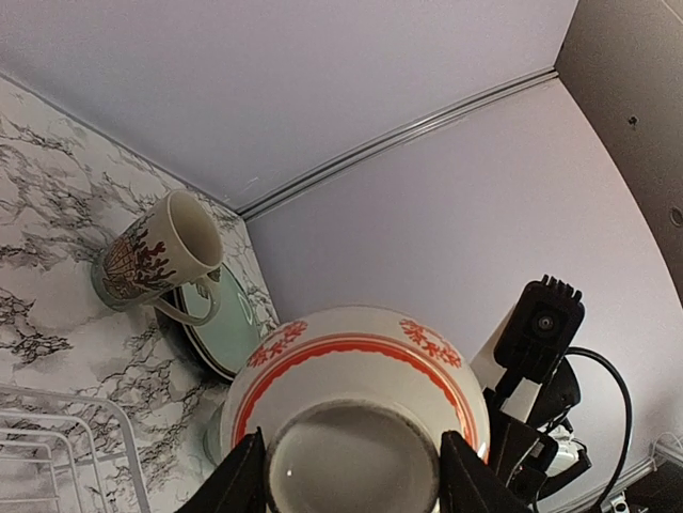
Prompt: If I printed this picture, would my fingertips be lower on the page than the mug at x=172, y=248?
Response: Yes.

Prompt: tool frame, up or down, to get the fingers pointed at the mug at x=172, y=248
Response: Down.

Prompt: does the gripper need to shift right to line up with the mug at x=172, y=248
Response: No.

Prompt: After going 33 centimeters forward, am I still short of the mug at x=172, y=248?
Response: No.

